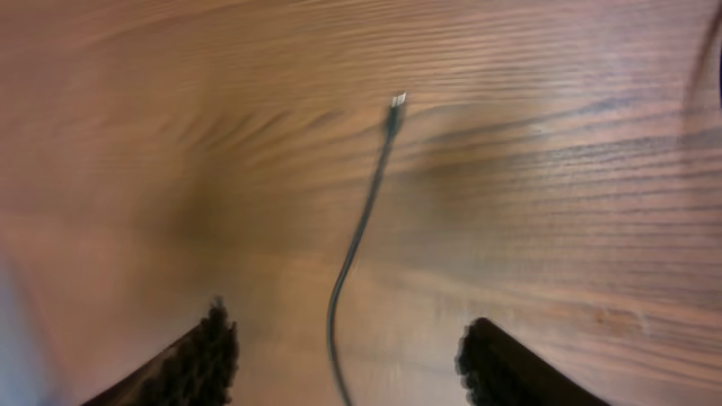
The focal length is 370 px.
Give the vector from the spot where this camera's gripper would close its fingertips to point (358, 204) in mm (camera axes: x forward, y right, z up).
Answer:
(188, 1, 33)

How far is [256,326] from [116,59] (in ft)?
0.969

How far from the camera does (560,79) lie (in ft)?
0.722

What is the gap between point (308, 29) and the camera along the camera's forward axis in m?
0.277

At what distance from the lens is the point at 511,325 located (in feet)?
0.829

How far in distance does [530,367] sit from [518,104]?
0.658ft

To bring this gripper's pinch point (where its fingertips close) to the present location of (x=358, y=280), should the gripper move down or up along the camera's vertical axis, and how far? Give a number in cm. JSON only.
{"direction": "down", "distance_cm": 2.8}

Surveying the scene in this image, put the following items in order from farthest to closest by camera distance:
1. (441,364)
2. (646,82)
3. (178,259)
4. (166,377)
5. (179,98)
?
(178,259) → (179,98) → (441,364) → (646,82) → (166,377)

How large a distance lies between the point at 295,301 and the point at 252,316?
0.053m

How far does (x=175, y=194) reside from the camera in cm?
35.5

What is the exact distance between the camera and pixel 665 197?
0.209 m

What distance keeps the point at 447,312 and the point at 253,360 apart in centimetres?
19.8

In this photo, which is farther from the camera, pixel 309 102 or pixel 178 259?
pixel 178 259

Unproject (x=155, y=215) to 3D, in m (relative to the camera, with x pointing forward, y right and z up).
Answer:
(0.370, -0.206, -0.015)

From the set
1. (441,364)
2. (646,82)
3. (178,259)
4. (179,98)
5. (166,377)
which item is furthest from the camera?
(178,259)

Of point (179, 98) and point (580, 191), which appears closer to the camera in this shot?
point (580, 191)

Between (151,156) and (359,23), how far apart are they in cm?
24.2

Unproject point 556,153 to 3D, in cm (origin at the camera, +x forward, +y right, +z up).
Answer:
(22.7, 12.4, 3.0)

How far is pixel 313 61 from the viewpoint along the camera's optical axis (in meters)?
0.280

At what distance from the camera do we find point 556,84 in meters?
0.221

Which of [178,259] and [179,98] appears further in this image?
[178,259]

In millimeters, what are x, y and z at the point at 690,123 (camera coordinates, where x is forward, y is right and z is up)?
(200, 184, 43)

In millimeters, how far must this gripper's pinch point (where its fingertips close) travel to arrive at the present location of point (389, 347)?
215

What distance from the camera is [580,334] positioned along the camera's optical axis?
23.7 cm

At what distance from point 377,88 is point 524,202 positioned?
0.128m

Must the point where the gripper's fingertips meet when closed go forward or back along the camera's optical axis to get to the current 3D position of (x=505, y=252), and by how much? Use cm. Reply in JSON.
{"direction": "forward", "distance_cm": 15.2}

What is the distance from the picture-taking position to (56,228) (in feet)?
1.442
